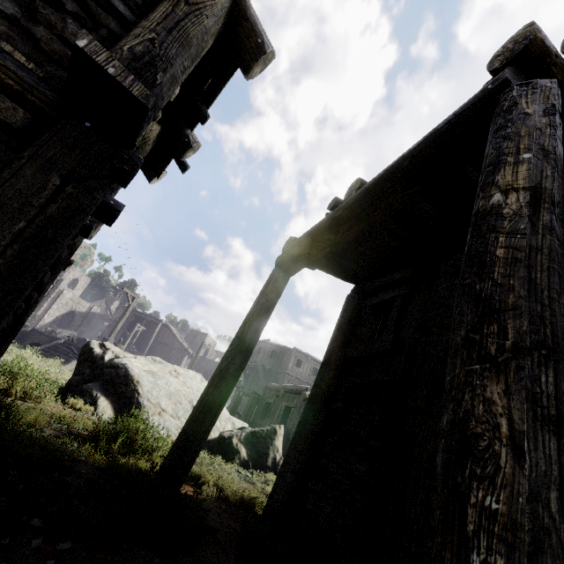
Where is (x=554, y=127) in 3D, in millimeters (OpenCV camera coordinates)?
(1745, -990, 1805)

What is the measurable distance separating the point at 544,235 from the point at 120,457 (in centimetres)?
576

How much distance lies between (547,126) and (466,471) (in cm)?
215

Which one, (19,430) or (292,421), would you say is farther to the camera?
(292,421)

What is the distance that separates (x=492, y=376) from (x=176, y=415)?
9817 mm

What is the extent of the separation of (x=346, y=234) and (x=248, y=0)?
3.36 metres

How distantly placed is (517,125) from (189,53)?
10.2 feet

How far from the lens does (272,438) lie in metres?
9.14

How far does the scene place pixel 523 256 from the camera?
51.4 inches

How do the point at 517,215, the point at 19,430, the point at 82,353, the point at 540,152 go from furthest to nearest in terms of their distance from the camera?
the point at 82,353, the point at 19,430, the point at 540,152, the point at 517,215

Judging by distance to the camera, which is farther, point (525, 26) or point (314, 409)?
point (314, 409)

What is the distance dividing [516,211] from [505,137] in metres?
0.76

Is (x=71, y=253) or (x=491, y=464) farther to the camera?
(x=71, y=253)

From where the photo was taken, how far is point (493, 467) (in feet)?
3.03

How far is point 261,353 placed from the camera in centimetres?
3222

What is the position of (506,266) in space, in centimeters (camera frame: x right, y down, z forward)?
(105, -7, 132)

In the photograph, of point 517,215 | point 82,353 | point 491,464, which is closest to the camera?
point 491,464

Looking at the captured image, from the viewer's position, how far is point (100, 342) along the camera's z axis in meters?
9.93

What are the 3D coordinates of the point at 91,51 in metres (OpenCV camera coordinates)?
(-1.19, -1.43, 1.75)

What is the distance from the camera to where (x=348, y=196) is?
4500 millimetres

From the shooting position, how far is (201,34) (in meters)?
3.11

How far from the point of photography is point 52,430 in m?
5.12

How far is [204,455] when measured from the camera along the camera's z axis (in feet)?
25.3
